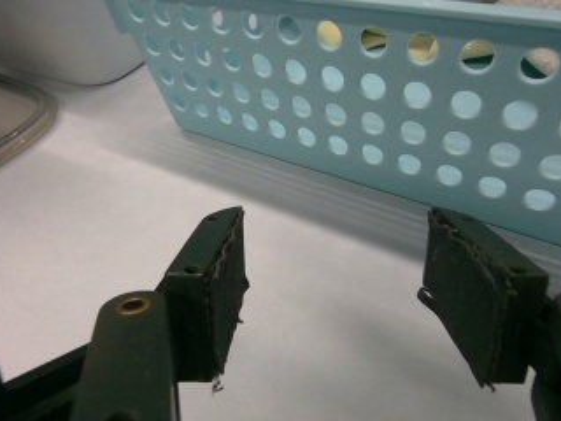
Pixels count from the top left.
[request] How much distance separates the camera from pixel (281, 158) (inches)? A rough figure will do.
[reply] 7 in.
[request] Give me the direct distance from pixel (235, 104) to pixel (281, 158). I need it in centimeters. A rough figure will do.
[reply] 3 cm.
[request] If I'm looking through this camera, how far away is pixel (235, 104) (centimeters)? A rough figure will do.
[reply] 17 cm.
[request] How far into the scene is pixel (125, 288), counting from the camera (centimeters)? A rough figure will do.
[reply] 15 cm.
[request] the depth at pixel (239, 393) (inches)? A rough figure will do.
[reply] 5 in.
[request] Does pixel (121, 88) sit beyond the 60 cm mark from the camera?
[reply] Nope.
